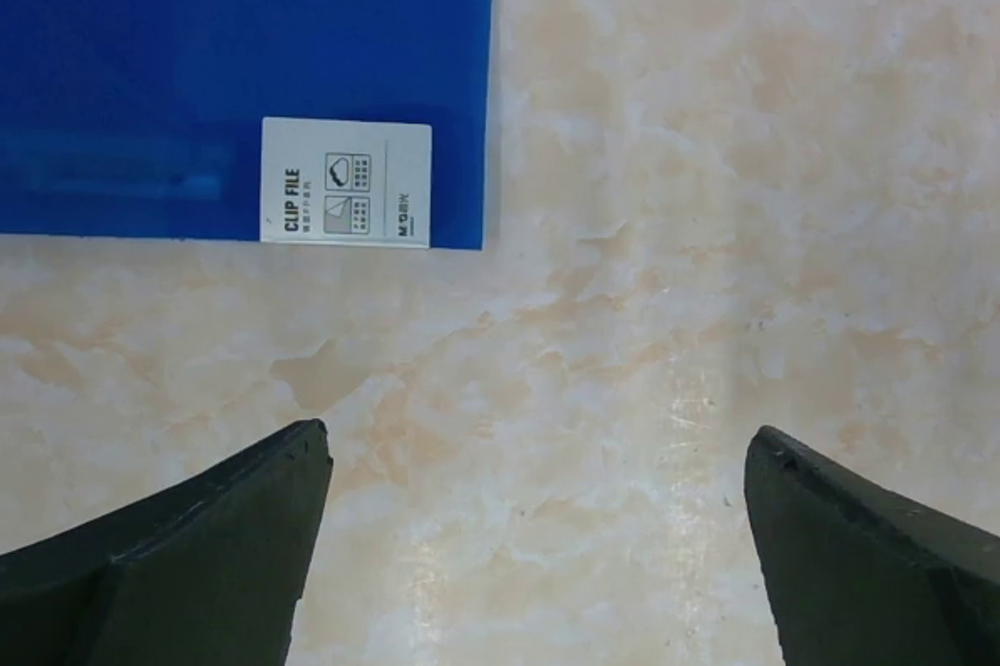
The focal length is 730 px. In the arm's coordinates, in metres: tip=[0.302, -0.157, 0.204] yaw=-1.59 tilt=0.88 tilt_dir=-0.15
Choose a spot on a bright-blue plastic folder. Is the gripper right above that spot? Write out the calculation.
Bright-blue plastic folder: at (46, 84)
Spot straight below the gripper: (465, 394)
Gap right in the picture: about -0.178 m
Gap up in the picture: about 0.132 m
Picture right, in the arm's axes = (cos(yaw), sin(yaw)) = (cos(-1.59), sin(-1.59)) = (-0.019, -1.000)
Picture up, in the arm's axes = (-sin(yaw), cos(yaw)) = (1.000, -0.019)
Move = gap right * picture right + gap up * picture up = -0.178 * (-0.019, -1.000) + 0.132 * (1.000, -0.019) = (0.135, 0.175) m
Target = tip + move = (0.302, -0.157) + (0.135, 0.175) = (0.437, 0.018) m
Distance to move = sqrt(0.135^2 + 0.175^2) = 0.221 m
Lined up (within 0.02 m)? 0.221 >= 0.02, so no
